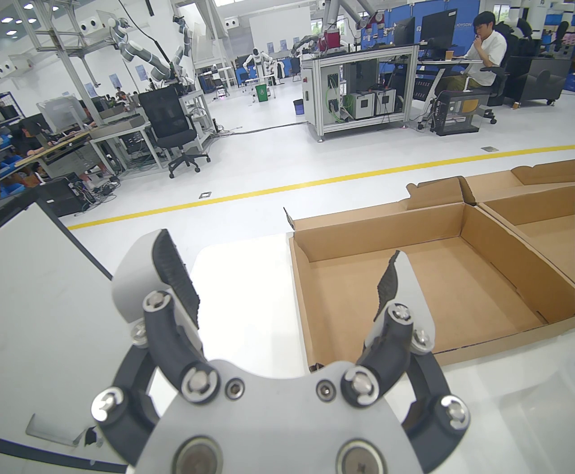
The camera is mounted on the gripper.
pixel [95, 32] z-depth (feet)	9
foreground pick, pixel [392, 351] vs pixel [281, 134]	pixel [392, 351]
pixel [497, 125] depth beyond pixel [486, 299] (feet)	7
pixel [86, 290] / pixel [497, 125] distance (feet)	13
